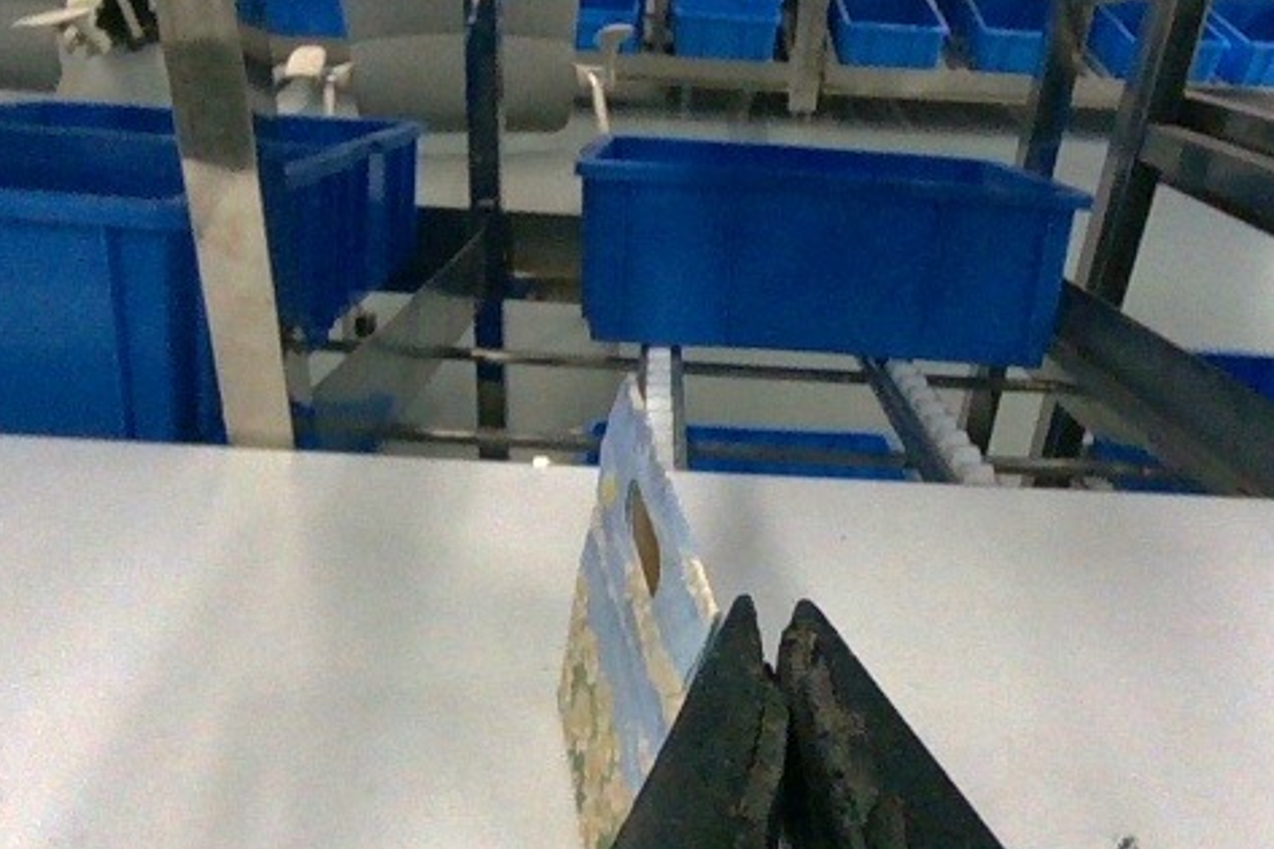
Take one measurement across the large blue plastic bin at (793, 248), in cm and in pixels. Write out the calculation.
Physical span ≈ 44.0 cm
Edges: (586, 236), (1062, 265)
Apparent span = sqrt((1062 - 586)^2 + (265 - 236)^2) = 477 px
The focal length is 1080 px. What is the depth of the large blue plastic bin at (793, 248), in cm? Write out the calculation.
Distance from the camera = focal length * physical span / apparent span = 1080 * 44.0 / 477 = 99.6 cm
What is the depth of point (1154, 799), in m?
0.429
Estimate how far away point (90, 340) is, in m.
0.651
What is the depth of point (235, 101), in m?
0.509
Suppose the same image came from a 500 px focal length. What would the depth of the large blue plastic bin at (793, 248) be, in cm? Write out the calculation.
Distance from the camera = focal length * physical span / apparent span = 500 * 44.0 / 477 = 46.1 cm
